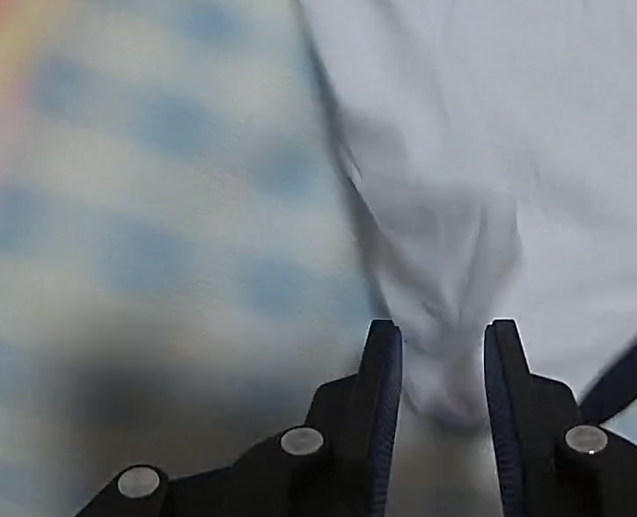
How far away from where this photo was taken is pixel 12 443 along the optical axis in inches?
3.77

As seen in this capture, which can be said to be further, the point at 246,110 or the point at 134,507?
the point at 246,110

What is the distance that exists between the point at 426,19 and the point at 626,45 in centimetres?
9.4

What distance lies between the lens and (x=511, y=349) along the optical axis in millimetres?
102

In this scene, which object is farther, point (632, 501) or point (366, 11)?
point (366, 11)

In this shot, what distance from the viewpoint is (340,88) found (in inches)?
4.97

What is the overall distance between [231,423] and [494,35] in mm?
132

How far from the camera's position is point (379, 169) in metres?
0.129

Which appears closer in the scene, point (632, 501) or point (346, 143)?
point (632, 501)

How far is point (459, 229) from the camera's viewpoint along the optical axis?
132 millimetres

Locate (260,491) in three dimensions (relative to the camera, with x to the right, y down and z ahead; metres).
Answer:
(-0.009, 0.033, 0.072)

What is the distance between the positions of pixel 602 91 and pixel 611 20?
0.039 metres

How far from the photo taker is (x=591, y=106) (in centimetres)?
15.7

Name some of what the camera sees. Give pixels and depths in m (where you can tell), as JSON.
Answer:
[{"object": "blue checked bed sheet", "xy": [98, 186]}, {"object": "white T-shirt", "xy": [583, 53], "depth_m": 0.161}]

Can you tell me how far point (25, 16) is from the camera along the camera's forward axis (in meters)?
0.100

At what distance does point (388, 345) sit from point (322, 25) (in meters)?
0.079

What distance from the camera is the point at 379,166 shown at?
12.8cm

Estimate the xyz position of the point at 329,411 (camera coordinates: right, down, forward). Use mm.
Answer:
(1, 27, 93)
